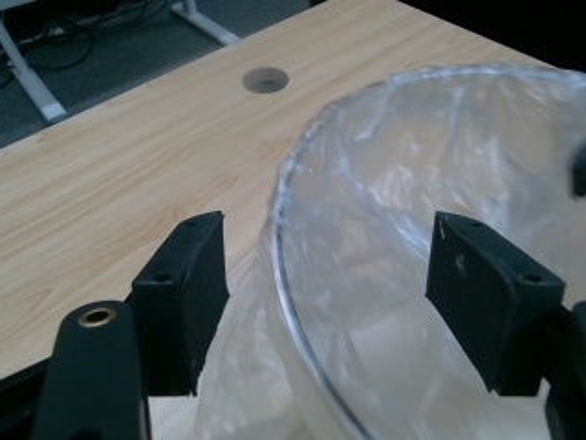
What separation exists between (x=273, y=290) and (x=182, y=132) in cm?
30.9

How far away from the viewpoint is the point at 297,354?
3.71 inches

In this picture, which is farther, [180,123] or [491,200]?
[180,123]

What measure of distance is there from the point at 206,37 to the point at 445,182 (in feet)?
5.954

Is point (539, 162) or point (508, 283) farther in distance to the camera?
point (539, 162)

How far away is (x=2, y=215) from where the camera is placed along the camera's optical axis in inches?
12.54

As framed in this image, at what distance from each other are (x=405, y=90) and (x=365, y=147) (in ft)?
0.087

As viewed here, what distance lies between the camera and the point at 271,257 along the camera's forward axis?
0.355 feet

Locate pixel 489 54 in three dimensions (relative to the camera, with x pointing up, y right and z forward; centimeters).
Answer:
(19.2, 22.8, 46.1)

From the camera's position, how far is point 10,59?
161.2cm

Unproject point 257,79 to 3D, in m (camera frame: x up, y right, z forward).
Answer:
(0.152, -0.039, 0.431)

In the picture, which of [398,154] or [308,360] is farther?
[398,154]

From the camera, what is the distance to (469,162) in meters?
0.178

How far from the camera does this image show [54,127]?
385 mm

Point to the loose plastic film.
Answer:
(244, 365)

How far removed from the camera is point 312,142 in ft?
0.455

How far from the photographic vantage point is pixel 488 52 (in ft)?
1.518

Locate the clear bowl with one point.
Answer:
(451, 184)

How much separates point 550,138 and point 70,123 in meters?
0.401
